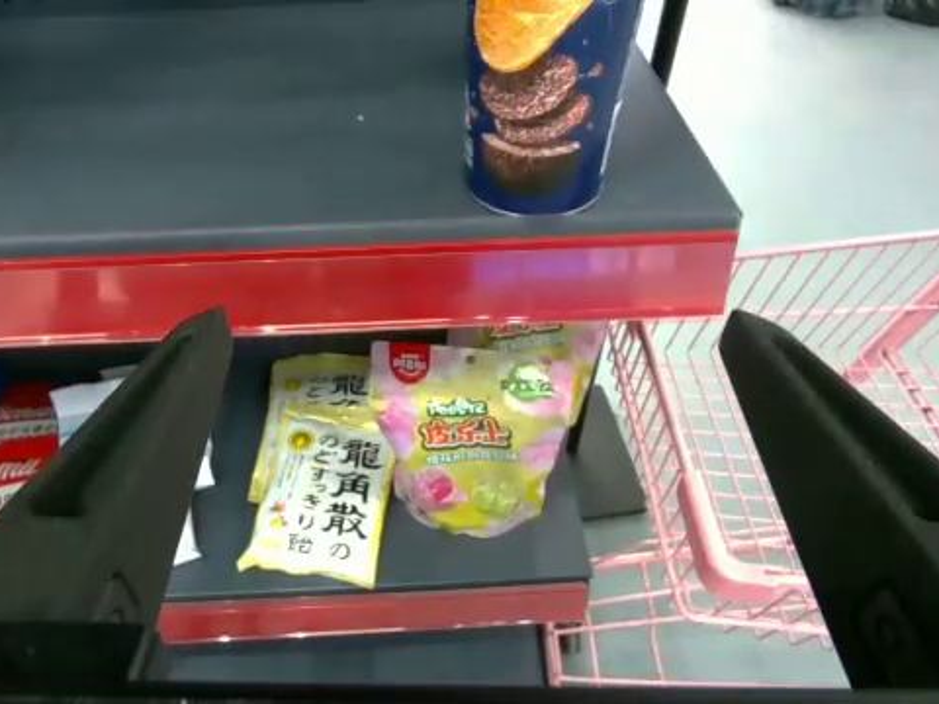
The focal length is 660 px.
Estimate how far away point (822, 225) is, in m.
1.848
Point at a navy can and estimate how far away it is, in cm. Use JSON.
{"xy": [546, 45], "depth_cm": 24.1}
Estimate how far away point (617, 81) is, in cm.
26.1
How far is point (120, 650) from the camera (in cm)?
6.3
